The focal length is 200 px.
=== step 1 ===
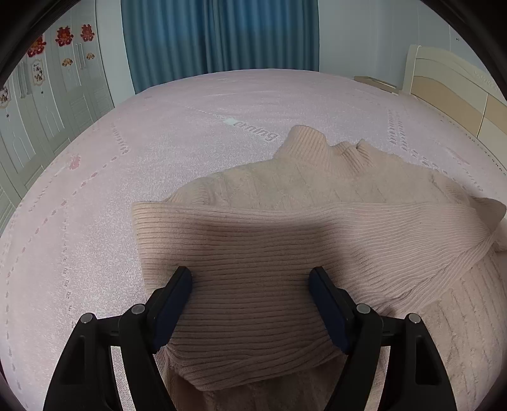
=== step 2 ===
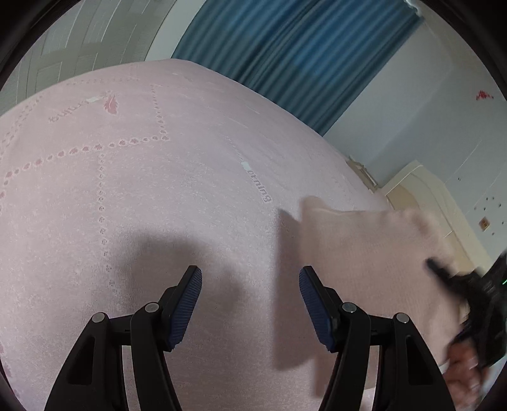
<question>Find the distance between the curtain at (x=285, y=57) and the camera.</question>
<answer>~137.1 cm</answer>
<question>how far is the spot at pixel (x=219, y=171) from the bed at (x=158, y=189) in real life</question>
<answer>~14.6 cm</answer>
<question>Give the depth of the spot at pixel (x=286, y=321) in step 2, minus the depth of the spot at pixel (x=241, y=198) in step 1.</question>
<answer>8.4 cm</answer>
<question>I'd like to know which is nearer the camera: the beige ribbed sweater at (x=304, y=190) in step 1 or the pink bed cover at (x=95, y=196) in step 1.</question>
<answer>The beige ribbed sweater</answer>
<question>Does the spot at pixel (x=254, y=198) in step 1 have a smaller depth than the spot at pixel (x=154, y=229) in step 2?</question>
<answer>Yes</answer>
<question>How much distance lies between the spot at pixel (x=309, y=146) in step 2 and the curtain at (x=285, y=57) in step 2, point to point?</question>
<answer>~126.7 cm</answer>
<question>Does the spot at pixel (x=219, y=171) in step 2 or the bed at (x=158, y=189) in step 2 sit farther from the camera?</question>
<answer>The spot at pixel (x=219, y=171) in step 2</answer>
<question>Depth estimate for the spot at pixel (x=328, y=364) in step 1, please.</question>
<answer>~8.5 cm</answer>
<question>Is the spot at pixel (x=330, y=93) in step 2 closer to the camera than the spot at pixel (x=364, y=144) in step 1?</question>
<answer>No</answer>
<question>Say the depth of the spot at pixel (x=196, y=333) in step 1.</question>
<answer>~9.6 cm</answer>
